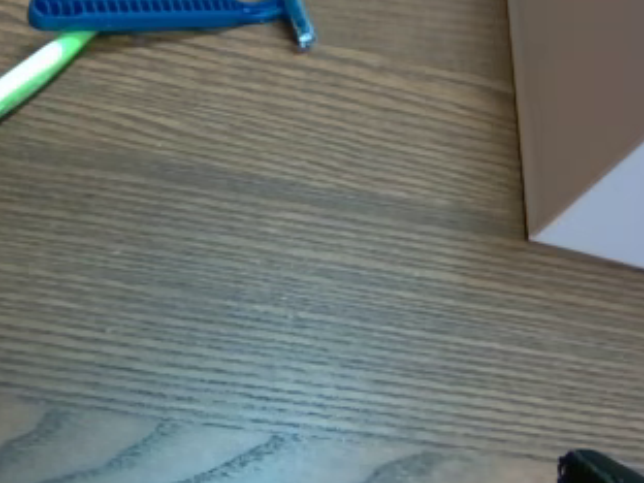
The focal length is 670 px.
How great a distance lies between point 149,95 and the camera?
242 millimetres

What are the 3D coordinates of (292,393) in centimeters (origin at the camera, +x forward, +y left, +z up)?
(20.2, 1.0, -4.5)

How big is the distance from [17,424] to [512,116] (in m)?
0.227

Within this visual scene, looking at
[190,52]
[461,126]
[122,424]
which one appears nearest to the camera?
[122,424]

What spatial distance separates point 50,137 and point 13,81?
0.073 ft

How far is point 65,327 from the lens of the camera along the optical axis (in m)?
0.189

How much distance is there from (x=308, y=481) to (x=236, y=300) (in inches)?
2.30

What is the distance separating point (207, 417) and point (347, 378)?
0.151 ft

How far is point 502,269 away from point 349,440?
0.089 meters

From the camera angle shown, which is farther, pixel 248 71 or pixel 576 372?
pixel 248 71

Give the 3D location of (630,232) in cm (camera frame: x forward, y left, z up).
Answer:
(25.0, -10.6, 0.3)

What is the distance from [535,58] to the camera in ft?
0.973

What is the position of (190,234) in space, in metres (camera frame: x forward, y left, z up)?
(0.218, 0.044, 0.002)

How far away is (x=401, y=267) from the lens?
23.7 cm

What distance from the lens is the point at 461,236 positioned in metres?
0.252

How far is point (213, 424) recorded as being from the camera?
0.622 feet

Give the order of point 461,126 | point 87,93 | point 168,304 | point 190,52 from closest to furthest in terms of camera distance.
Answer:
point 168,304 → point 87,93 → point 190,52 → point 461,126

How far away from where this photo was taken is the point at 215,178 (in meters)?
0.232

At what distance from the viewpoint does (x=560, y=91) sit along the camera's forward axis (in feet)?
0.892

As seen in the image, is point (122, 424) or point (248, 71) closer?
point (122, 424)

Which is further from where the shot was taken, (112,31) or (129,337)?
(112,31)

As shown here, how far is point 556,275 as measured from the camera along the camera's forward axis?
25.7cm

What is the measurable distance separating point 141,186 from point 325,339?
0.079m
